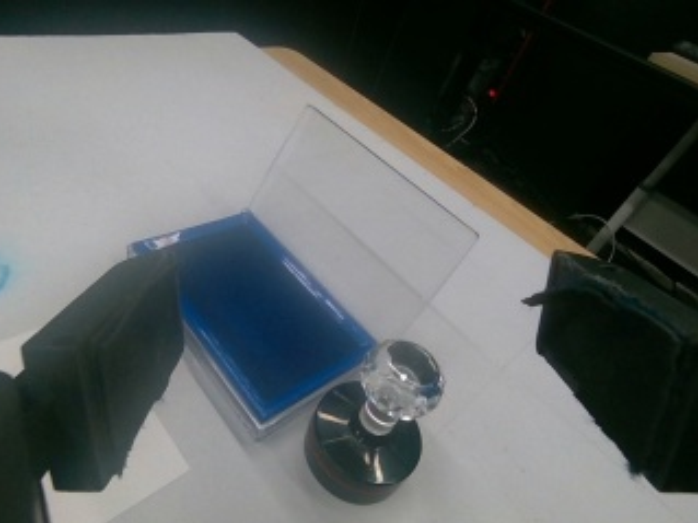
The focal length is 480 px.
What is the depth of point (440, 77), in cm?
158.6
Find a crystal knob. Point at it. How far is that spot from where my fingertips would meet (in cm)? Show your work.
Where the fingertips would meet: pixel (360, 290), depth ≈ 11.2 cm
Crystal knob: pixel (403, 377), depth ≈ 18.5 cm
Ahead = object depth − fingertip depth = 18.5 − 11.2 = 7.3 cm
Right of the fingertips ≈ 2.3 cm
Down from the fingertips ≈ 3.8 cm
Total distance = √(ahead² + right² + down²) = √(7.3² + 2.3² + 3.8²) = 8.5 cm
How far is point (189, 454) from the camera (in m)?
0.213
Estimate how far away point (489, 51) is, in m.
1.758
